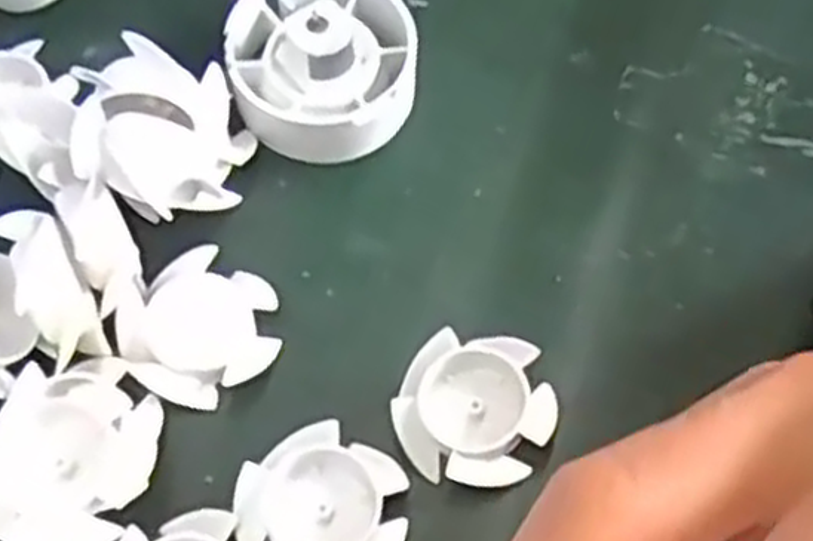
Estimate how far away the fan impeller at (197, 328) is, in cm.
28.4
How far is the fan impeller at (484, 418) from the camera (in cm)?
27.5
